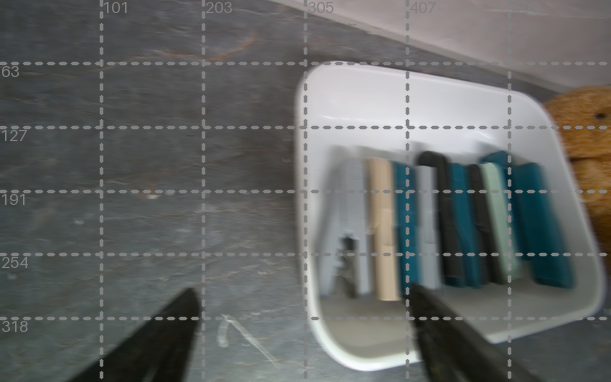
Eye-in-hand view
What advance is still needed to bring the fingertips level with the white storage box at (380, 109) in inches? 8.7 in along the approach axis.
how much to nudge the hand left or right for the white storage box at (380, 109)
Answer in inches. I'd say 3.8 in to the right.
